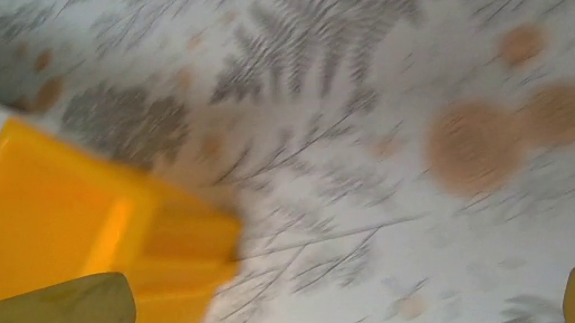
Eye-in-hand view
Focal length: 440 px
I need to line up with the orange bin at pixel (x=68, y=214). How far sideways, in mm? 163 mm left
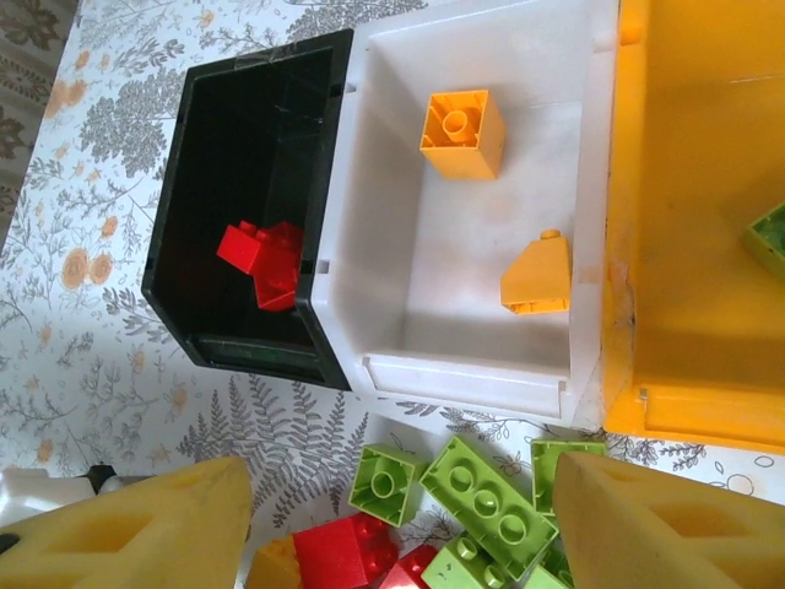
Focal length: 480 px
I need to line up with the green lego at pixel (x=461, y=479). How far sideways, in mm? 33 mm right
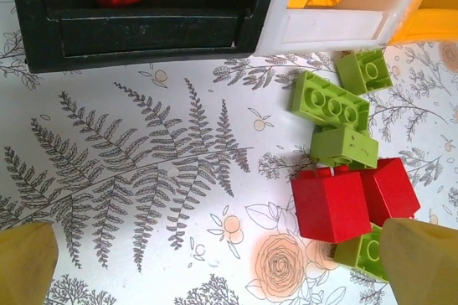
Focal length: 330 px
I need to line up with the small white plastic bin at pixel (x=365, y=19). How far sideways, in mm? 104 mm right
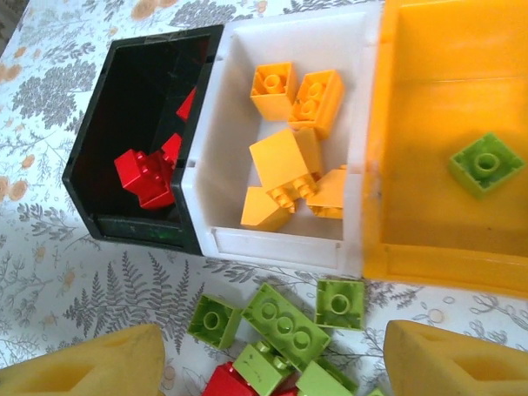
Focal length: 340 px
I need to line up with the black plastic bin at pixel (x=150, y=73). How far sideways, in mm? 117 mm left
